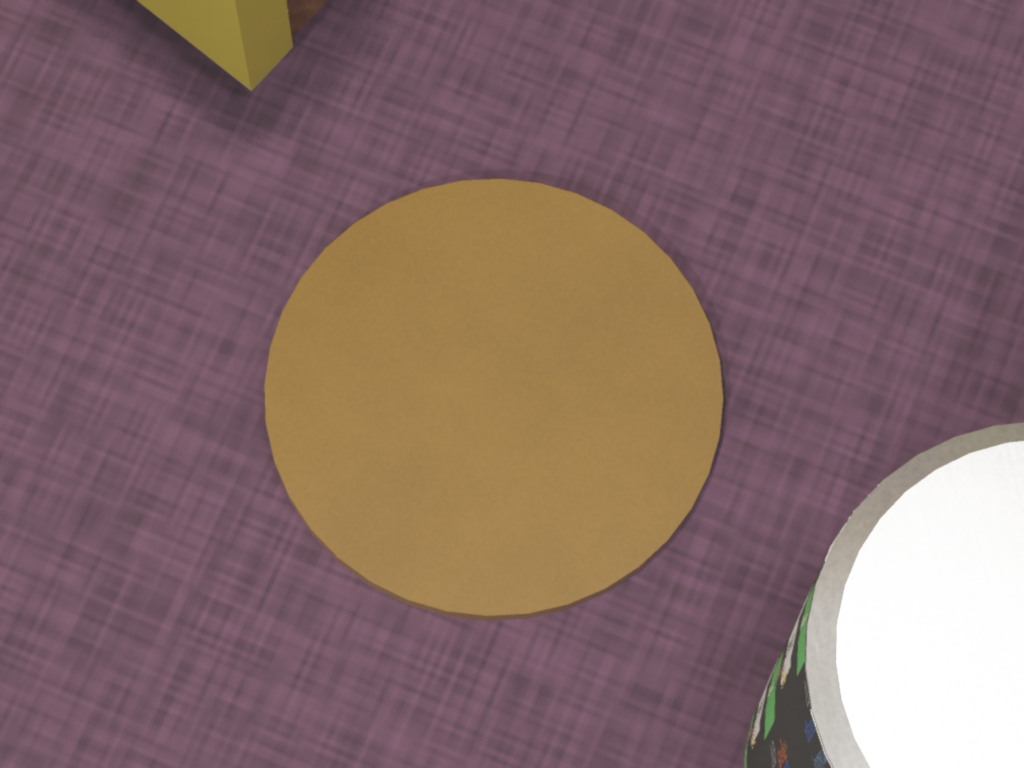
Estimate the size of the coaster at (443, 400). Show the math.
True span ≈ 8.6 cm
Edges: (265, 400), (722, 400)
Span in the image = 722 - 265 = 457 px
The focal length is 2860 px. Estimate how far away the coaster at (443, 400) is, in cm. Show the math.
Depth = focal length * true span / span in the image = 2860 * 8.6 / 457 = 53.8 cm
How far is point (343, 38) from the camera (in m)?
0.565
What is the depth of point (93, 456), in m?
0.538
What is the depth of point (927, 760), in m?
0.411
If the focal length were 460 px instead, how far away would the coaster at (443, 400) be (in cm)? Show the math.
Depth = focal length * true span / span in the image = 460 * 8.6 / 457 = 8.7 cm
